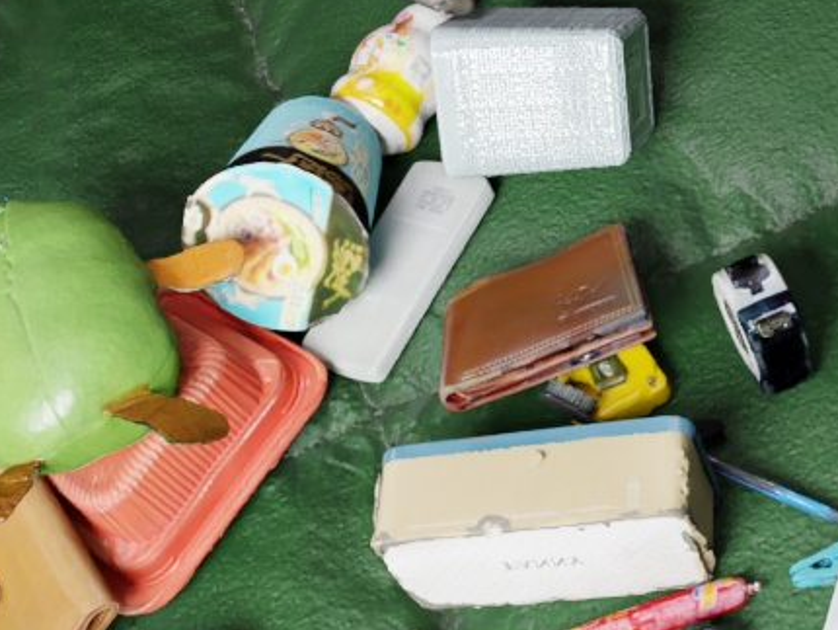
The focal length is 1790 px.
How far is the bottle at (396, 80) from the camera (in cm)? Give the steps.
Edges: (445, 14), (373, 129)
True size ≈ 8.6 cm
Size in the image = √((445 - 373)² + (129 - 14)²) = 136 px
Depth = focal length · true size / size in the image = 1790 · 8.6 / 136 = 113.2 cm
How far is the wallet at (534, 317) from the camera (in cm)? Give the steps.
Edges: (442, 358), (639, 280)
True size ≈ 11.8 cm
Size in the image = √((639 - 442)² + (358 - 280)²) = 212 px
Depth = focal length · true size / size in the image = 1790 · 11.8 / 212 = 99.6 cm
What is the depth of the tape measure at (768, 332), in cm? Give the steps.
Edges: (738, 260), (791, 388)
True size ≈ 7.4 cm
Size in the image = √((791 - 738)² + (388 - 260)²) = 139 px
Depth = focal length · true size / size in the image = 1790 · 7.4 / 139 = 95.3 cm
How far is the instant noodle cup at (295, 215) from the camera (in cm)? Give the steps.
Edges: (288, 99), (288, 333)
True size ≈ 13.9 cm
Size in the image = 333 - 99 = 234 px
Depth = focal length · true size / size in the image = 1790 · 13.9 / 234 = 106.3 cm
